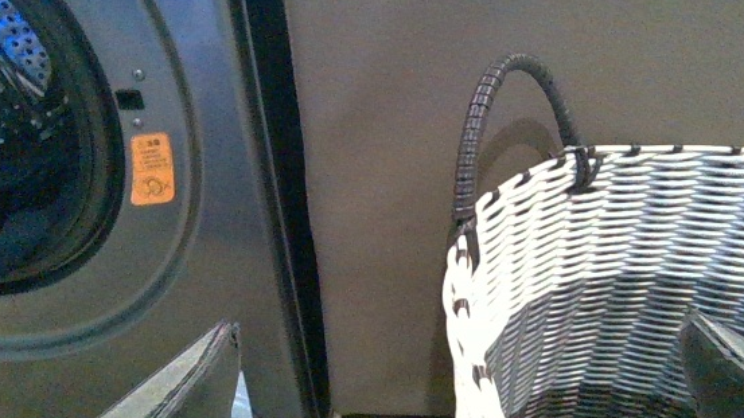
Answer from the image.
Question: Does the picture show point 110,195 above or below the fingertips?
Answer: Above

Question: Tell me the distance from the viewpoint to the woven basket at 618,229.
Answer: 16.4 inches

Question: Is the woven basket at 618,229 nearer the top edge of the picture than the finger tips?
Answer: Yes

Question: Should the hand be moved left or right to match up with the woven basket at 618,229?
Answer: Right

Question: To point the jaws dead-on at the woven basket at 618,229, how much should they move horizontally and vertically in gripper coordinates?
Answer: Right 6.2 inches, then down 6.0 inches

